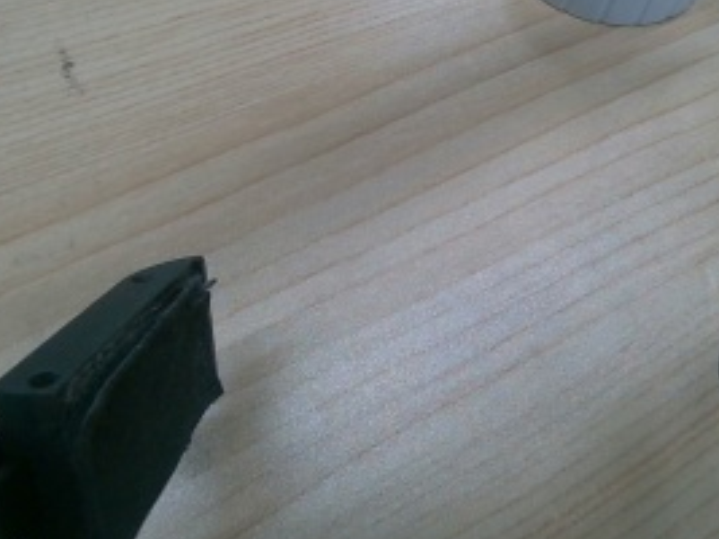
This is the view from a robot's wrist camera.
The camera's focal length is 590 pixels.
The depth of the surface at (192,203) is 13.1 cm.
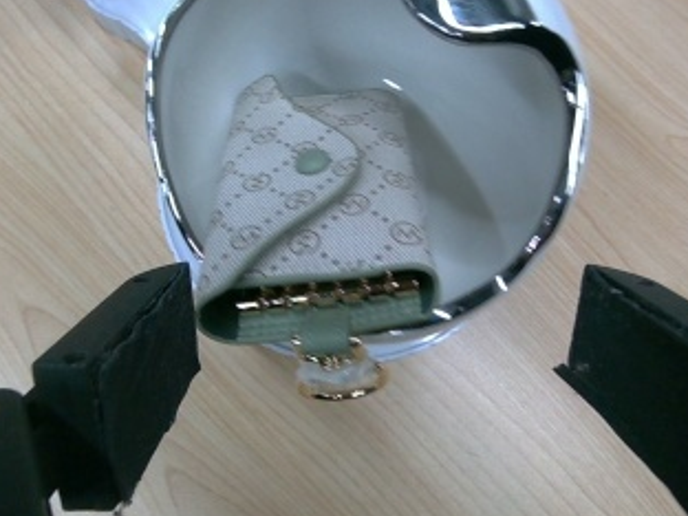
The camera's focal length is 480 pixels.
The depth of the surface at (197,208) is 15.8 cm.
